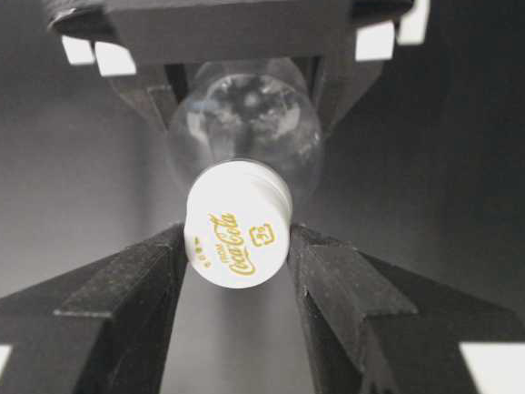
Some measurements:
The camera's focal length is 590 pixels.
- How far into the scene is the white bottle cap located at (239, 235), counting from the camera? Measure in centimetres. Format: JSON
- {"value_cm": 17.3}
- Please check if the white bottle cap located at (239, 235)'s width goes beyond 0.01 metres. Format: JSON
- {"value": true}
